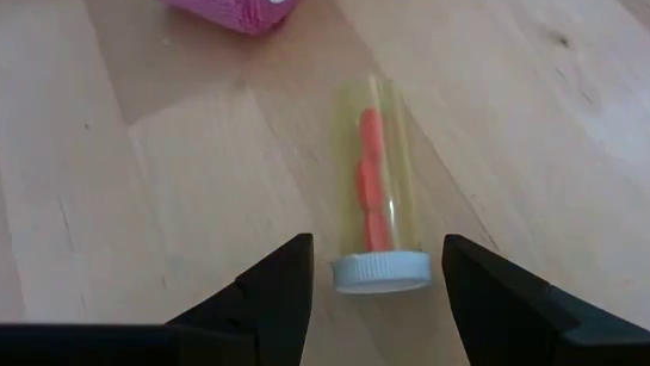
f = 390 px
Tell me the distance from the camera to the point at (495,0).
16cm
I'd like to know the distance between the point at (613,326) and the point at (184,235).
12cm
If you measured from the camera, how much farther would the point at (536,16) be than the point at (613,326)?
10cm
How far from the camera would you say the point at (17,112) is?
15cm
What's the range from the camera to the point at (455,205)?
13cm
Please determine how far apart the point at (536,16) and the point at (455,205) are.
9cm
